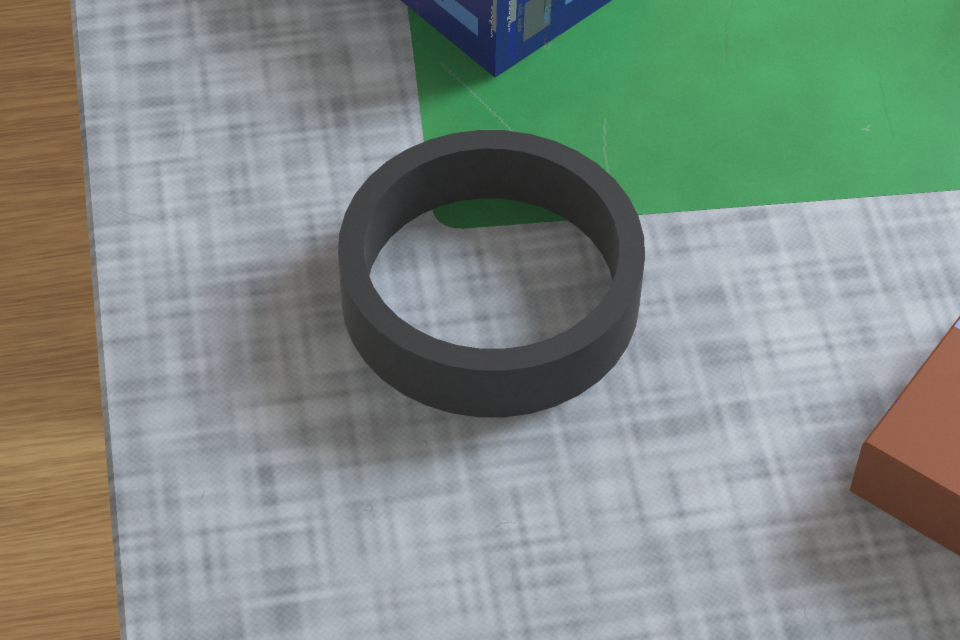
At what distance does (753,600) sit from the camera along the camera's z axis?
1.973 feet

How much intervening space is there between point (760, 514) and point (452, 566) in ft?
0.29

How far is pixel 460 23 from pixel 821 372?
0.17 m

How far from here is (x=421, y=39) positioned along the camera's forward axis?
727mm

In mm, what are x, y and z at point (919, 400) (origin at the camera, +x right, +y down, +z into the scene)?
(124, 23, 610)

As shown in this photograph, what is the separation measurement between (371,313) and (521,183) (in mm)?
78

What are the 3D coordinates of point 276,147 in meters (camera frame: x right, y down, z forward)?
(-0.066, -0.056, 0.698)

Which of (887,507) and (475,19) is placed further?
(475,19)

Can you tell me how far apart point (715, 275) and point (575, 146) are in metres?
0.07

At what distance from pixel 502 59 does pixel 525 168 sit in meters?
0.06

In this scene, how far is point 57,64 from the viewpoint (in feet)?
6.49

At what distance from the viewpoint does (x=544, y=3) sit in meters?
0.71

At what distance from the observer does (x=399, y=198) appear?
66.6 cm

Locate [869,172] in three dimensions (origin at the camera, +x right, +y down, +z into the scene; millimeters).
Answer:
(125, -47, 694)

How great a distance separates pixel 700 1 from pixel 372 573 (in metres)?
0.25

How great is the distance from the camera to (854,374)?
64.7cm

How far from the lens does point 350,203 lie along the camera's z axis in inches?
25.72

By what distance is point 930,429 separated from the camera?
23.79 inches

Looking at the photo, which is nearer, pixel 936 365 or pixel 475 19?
pixel 936 365

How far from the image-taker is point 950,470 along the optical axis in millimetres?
596
